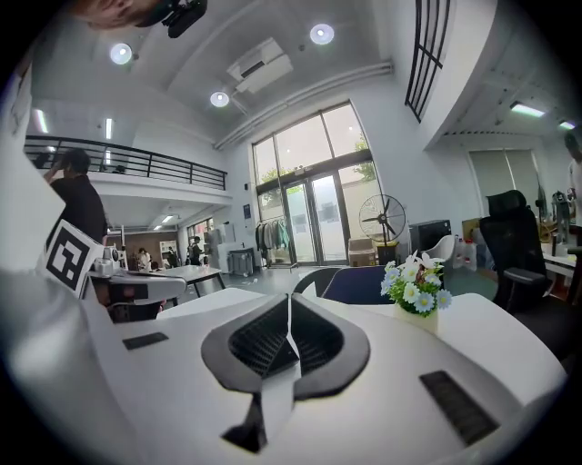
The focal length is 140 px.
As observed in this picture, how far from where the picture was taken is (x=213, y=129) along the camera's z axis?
13.846ft

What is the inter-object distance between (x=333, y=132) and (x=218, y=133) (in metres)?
4.346

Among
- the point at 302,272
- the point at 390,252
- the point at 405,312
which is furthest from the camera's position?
the point at 302,272

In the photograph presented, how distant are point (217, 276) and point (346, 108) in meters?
4.851

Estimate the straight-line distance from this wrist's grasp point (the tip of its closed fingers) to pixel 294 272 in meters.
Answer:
3.489

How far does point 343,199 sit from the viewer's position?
3.184m

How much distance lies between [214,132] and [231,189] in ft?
8.131

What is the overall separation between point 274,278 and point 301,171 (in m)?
2.863

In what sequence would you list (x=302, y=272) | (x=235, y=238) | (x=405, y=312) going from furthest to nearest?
(x=235, y=238)
(x=302, y=272)
(x=405, y=312)

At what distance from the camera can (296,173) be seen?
142.54 inches

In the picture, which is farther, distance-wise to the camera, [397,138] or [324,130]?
[324,130]

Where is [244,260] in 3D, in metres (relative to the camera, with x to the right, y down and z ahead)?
(-1.333, 0.925, 3.730)

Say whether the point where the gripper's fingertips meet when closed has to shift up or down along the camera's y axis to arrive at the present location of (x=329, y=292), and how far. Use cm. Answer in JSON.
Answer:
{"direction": "down", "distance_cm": 24.6}

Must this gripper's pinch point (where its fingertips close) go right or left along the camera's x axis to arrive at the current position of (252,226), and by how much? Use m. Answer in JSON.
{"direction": "left", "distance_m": 1.197}

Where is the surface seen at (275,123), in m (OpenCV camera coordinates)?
(-0.507, -3.262, 3.715)

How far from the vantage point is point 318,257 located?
137.74 inches

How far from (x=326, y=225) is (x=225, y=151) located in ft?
16.036

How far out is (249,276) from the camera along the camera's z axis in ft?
11.659

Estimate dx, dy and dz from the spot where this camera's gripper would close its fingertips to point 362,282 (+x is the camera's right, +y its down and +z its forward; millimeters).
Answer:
(325, 195, 445)

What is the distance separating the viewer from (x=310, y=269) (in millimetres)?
3424

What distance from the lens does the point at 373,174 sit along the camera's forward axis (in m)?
2.840

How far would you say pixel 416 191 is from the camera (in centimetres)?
220.3

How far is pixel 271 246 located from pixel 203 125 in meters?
5.031

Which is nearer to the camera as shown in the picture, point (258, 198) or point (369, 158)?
point (369, 158)

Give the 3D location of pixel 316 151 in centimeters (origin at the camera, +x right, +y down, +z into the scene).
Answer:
(68.3, -211.4, 348.8)

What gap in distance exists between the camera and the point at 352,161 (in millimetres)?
3004

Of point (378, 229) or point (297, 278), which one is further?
point (297, 278)
